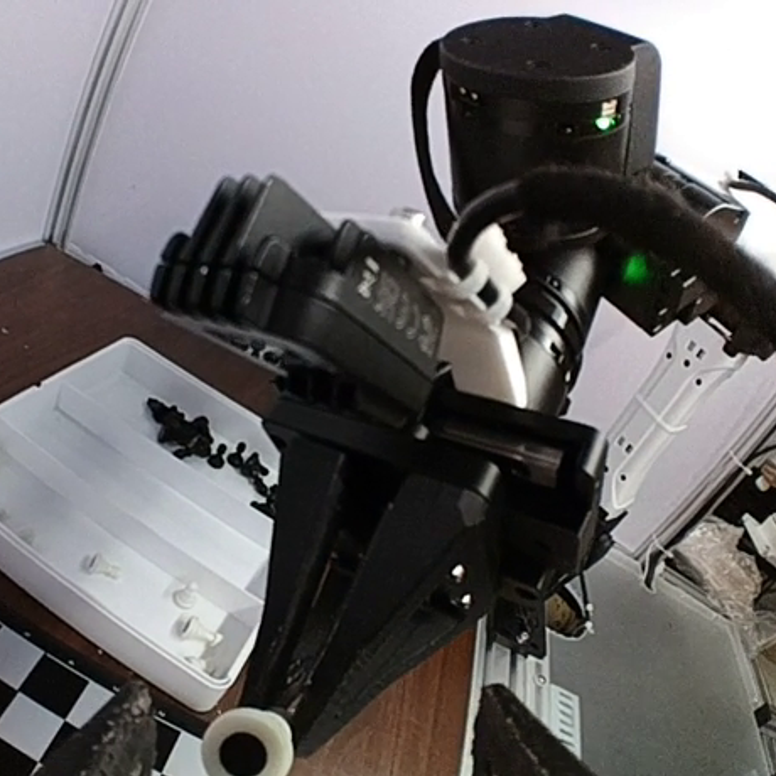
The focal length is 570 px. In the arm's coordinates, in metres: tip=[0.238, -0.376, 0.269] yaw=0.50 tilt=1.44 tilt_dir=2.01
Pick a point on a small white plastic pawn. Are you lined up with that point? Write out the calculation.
Small white plastic pawn: at (98, 564)
Going straight down, the gripper lands at: (316, 715)
Gap right in the image ≈ -0.067 m
Gap up in the image ≈ 0.217 m
Image right, in the arm's axes = (cos(yaw), sin(yaw)) = (cos(0.50), sin(0.50)) = (0.878, 0.479)
Image up, in the arm's axes = (-sin(yaw), cos(yaw)) = (-0.479, 0.878)
Move = gap right × image right + gap up × image up = -0.067 × (0.878, 0.479) + 0.217 × (-0.479, 0.878) = (-0.163, 0.158) m
Target = tip + move = (0.238, -0.376) + (-0.163, 0.158) = (0.075, -0.218) m
Distance to move = √((-0.163)² + 0.158²) = 0.227 m
Lined up (within 0.02 m)? 0.227 ≥ 0.02, so no
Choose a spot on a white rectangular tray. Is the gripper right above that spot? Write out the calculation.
White rectangular tray: at (61, 476)
Going straight down, the gripper lands at: (316, 715)
Gap right in the image ≈ -0.118 m
Gap up in the image ≈ 0.275 m
Image right, in the arm's axes = (cos(yaw), sin(yaw)) = (cos(0.50), sin(0.50)) = (0.878, 0.479)
Image up, in the arm's axes = (-sin(yaw), cos(yaw)) = (-0.479, 0.878)
Move = gap right × image right + gap up × image up = -0.118 × (0.878, 0.479) + 0.275 × (-0.479, 0.878) = (-0.235, 0.185) m
Target = tip + move = (0.238, -0.376) + (-0.235, 0.185) = (0.003, -0.191) m
Distance to move = √((-0.235)² + 0.185²) = 0.299 m
Lined up (within 0.02 m)? 0.299 ≥ 0.02, so no
